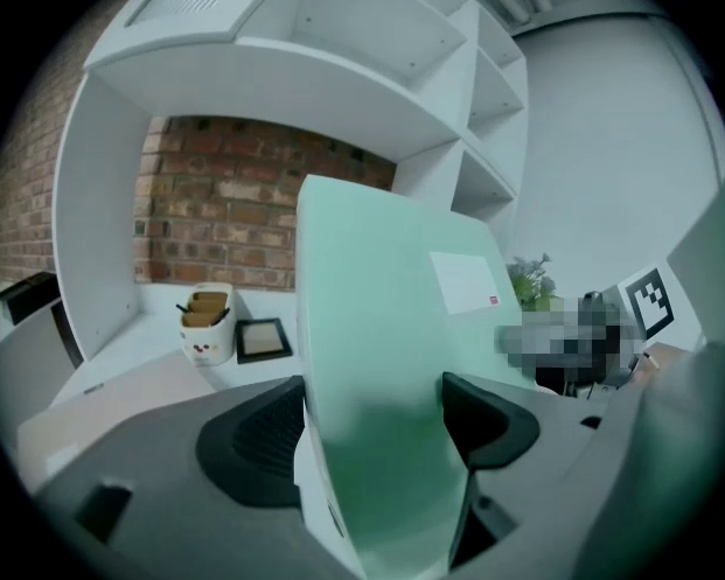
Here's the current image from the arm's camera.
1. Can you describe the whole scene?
A gripper with black finger pads is holding a pale green, box-like object with a white label in front of a white desk with shelves. On the desk are a white container with compartments and a small dark-framed item, and a brick wall shows behind them. To the right are a green plant, a black-and-white marker and a pixelated patch.
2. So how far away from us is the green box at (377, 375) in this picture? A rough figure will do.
Somewhere near 3 in.
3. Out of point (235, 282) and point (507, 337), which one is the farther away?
Looks like point (235, 282).
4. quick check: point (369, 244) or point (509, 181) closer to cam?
That would be point (369, 244).
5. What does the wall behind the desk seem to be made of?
Reddish-brown bricks
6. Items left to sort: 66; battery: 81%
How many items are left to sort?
There are 66 items left to sort.
